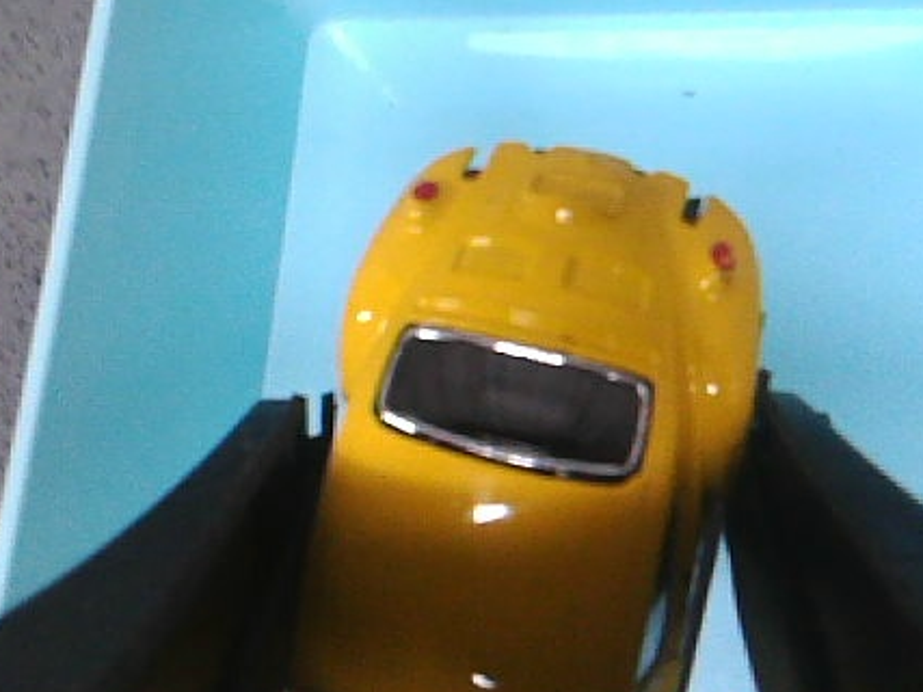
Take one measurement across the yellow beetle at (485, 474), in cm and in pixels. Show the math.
True span ≈ 3.9 cm
Edge pixels: (329, 450), (711, 511)
Span in pixels = √((711 - 329)² + (511 - 450)²) = 387 px
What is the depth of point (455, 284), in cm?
10.5
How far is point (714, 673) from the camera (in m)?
0.28
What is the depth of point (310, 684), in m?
0.10
